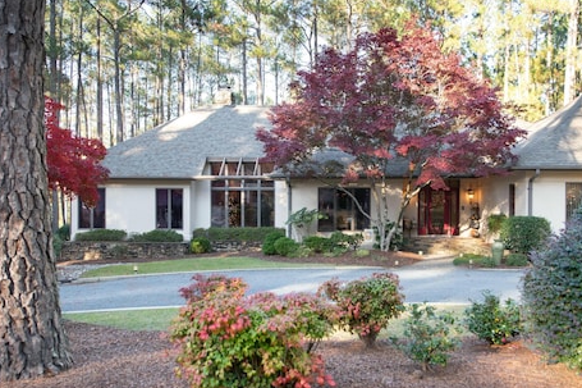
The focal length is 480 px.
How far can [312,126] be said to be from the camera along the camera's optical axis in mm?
14173

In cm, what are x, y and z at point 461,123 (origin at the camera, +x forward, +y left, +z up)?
(1413, -517, 214)

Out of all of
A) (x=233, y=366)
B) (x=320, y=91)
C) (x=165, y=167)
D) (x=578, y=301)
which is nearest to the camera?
(x=233, y=366)

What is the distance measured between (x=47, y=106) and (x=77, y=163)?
1.49 m

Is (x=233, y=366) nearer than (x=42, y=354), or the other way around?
(x=233, y=366)

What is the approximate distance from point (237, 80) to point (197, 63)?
3069 mm

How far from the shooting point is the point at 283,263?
13.9 metres

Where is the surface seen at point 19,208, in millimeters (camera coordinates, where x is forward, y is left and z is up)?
(3996, 2147, -115)

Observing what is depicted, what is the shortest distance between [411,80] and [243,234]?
27.4 ft

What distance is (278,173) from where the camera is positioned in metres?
17.6

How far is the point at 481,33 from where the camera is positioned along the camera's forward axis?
25.5m

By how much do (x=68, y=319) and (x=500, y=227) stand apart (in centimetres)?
1325

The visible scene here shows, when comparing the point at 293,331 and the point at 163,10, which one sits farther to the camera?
the point at 163,10

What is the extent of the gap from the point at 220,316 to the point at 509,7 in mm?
26899

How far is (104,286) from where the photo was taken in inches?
424

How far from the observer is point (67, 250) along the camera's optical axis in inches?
695

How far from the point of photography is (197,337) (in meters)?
2.87

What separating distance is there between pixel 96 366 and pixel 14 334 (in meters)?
0.70

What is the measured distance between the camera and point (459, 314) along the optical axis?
6.90m

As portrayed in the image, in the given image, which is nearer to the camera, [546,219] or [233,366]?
[233,366]

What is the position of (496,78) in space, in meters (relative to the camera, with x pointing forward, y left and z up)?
(28.30, -12.58, 7.03)

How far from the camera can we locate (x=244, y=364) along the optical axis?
110 inches

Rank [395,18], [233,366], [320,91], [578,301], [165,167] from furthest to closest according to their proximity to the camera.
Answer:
[395,18]
[165,167]
[320,91]
[578,301]
[233,366]
